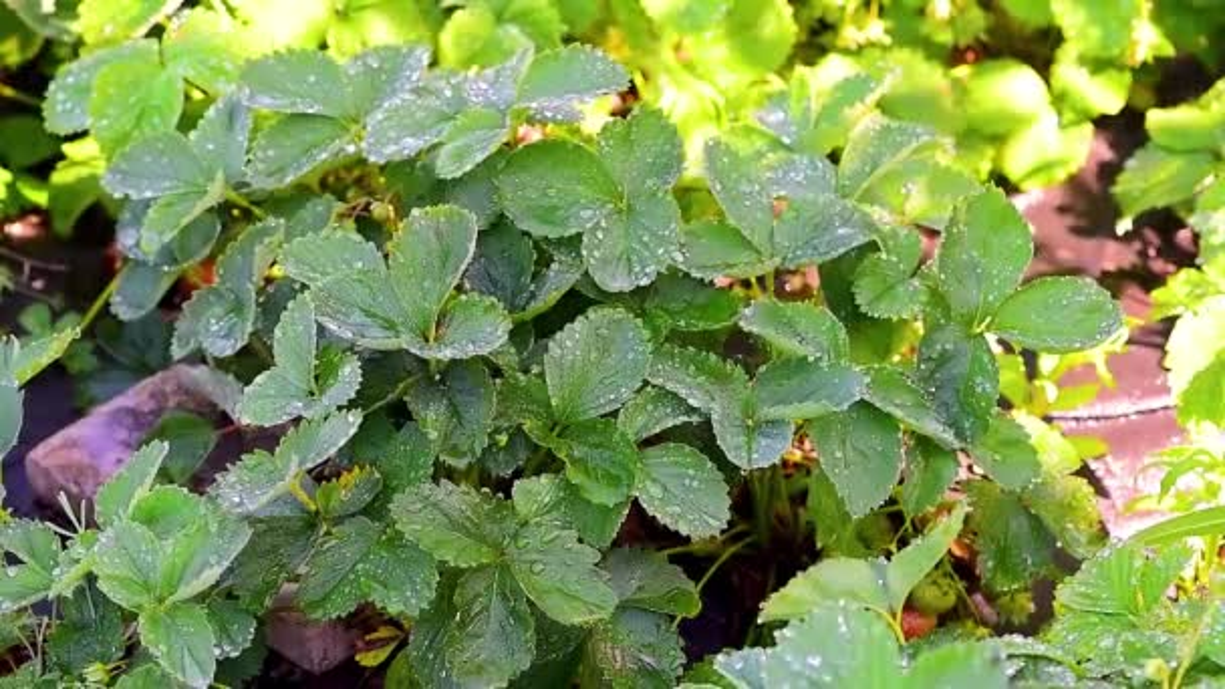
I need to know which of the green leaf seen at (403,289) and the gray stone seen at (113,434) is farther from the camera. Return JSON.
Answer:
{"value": "gray stone"}
